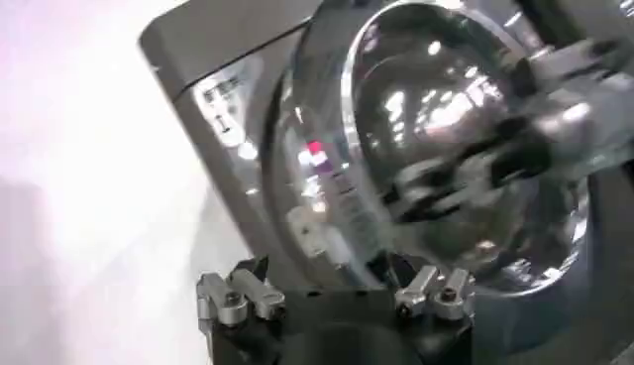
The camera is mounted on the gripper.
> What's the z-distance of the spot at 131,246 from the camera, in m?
roughly 1.132m
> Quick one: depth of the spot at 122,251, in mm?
roughly 1126mm
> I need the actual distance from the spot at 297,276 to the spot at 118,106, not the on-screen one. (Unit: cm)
roughly 103.7cm
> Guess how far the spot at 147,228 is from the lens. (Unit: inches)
roughly 45.1in
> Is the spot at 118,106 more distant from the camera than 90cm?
yes
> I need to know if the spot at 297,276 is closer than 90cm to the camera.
yes
